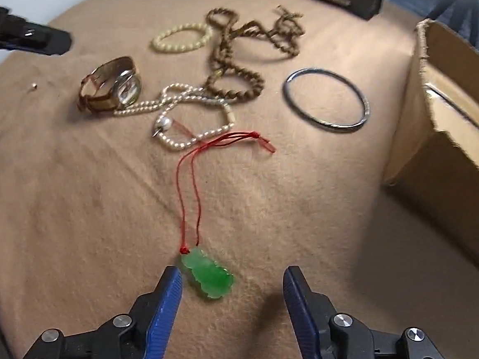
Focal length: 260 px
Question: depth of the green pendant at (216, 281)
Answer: I'd estimate 12.8 centimetres.

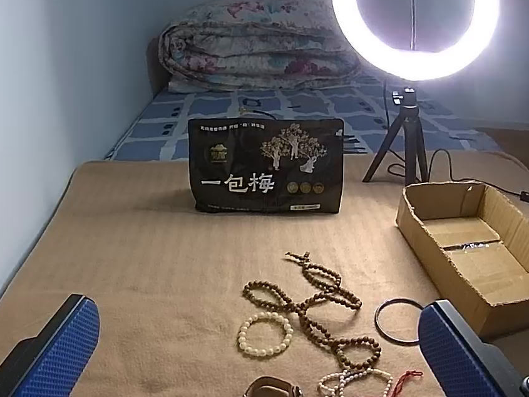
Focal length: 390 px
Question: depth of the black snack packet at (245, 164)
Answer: I'd estimate 58.5 centimetres.

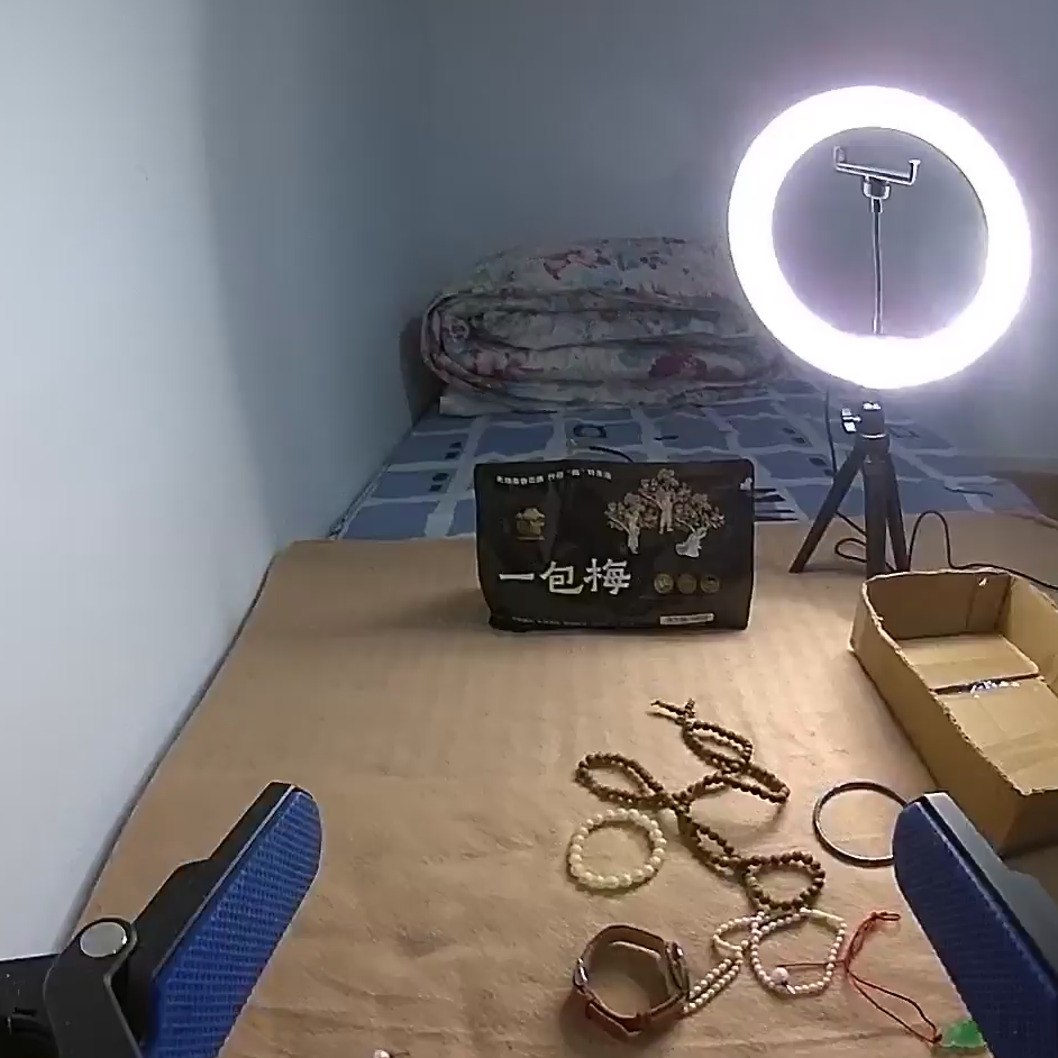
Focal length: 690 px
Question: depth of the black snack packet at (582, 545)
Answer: I'd estimate 58.4 centimetres.

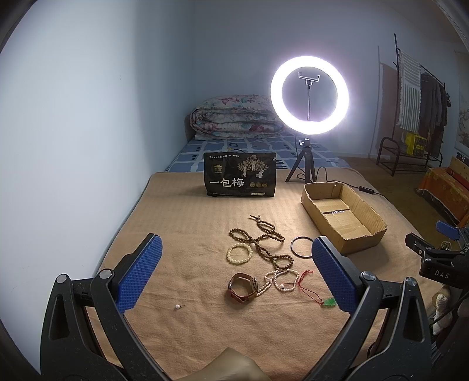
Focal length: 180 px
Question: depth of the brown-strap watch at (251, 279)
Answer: I'd estimate 31.8 centimetres.

